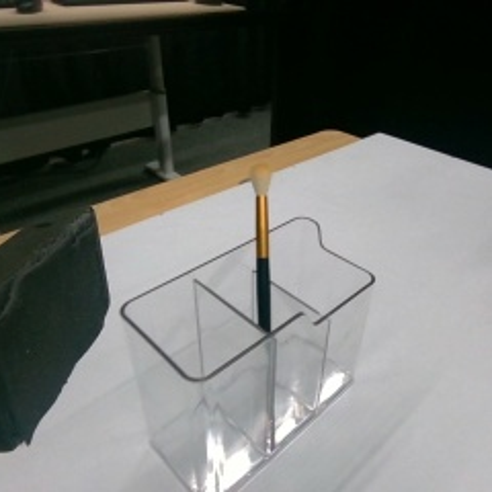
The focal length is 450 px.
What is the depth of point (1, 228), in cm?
167.4
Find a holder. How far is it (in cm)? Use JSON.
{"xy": [238, 384], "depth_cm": 19.1}
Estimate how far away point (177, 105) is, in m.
2.50
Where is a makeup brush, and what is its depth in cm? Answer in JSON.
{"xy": [261, 173], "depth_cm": 25.0}
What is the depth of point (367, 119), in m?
1.31
